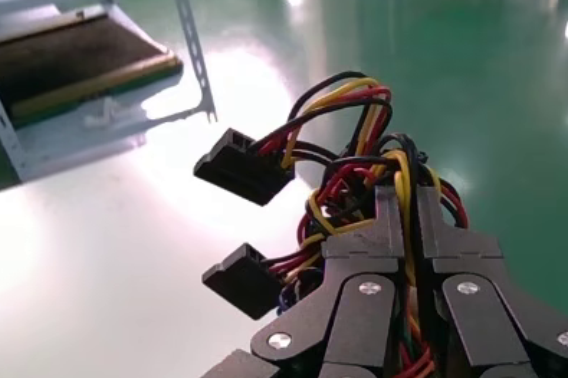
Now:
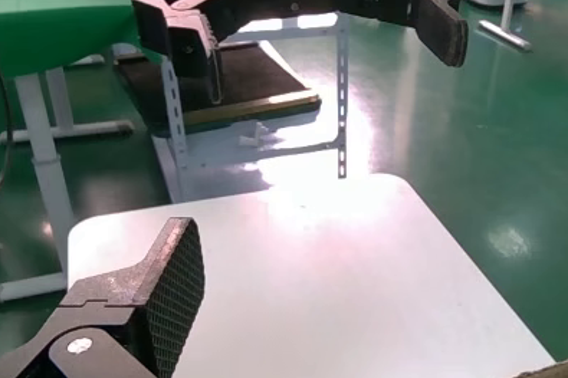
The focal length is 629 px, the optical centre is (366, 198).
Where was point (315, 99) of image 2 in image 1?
[174, 62]
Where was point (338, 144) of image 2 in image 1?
[205, 106]
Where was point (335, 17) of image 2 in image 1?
out of view
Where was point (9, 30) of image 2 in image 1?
out of view
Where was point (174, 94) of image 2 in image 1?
out of view
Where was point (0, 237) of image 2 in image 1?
out of view
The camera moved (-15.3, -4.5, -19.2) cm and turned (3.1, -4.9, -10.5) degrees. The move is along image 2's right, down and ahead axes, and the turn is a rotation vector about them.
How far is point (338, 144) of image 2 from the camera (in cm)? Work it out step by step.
In image 1: (205, 106)
Lens distortion: small
With the camera's turn undone = (205, 106) rotated by (-3.1, 4.9, 10.5) degrees = (278, 119)
Shift in x = 278 − 338 = -60 px
Pixels from centre = 278 − 366 = -88 px
Depth = (focal length × move right − pixels from centre × move ahead) ÷ shift = (629 × (-15.3) − (-88) × (-19.2)) ÷ (-60) = (-9623.7 − 1689.6) ÷ (-60) = -11313.3 ÷ (-60) = 188.6 cm
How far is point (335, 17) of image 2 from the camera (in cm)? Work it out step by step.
In image 1: out of view, so can't triangulate
Depth by eye ≈ 168.2 cm
